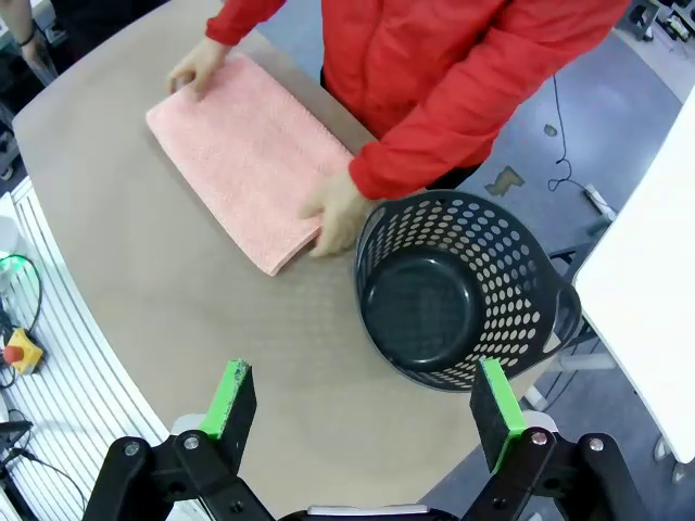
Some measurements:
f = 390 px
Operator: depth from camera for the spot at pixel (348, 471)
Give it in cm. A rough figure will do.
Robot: 56 cm
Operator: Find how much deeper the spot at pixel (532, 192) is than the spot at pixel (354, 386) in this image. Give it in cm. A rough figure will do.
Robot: 115 cm
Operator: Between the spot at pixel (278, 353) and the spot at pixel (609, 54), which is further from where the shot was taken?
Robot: the spot at pixel (609, 54)
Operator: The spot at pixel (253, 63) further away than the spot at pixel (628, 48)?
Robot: no
